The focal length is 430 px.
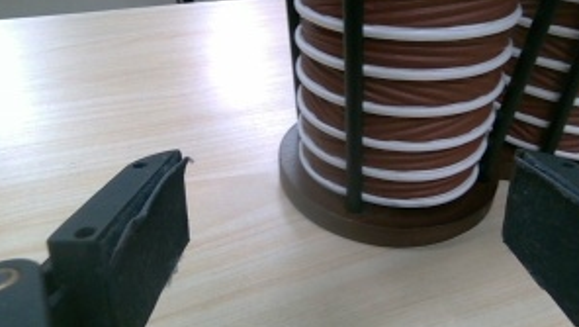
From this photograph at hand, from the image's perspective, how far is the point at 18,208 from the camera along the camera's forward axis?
0.655 feet

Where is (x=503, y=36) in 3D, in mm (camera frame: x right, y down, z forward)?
(77, -46, 148)

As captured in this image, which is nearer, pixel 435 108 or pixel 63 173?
pixel 435 108

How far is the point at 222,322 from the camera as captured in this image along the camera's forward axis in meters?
0.151

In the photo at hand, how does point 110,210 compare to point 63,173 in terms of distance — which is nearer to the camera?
point 110,210

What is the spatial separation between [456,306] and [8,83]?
0.326 metres

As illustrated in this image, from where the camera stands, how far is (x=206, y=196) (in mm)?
206

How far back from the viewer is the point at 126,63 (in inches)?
13.37

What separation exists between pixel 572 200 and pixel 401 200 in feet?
0.330

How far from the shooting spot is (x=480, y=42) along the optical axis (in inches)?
5.56

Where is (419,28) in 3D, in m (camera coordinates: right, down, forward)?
(0.042, -0.044, 0.134)

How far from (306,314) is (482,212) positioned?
3.56 inches

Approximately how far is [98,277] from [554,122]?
201 mm

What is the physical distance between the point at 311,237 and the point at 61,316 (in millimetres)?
127

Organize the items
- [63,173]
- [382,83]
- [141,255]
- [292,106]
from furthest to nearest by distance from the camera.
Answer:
[292,106]
[63,173]
[382,83]
[141,255]

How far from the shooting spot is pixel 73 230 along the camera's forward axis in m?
0.067

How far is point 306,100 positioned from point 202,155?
0.255 ft

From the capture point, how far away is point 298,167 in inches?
8.03

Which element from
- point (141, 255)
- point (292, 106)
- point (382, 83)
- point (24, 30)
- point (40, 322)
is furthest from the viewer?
point (24, 30)

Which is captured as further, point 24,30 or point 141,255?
point 24,30

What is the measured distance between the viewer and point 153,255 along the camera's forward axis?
81 mm

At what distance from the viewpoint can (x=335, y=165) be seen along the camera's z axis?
0.589 ft

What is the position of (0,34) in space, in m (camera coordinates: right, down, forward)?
(-0.268, -0.120, 0.396)
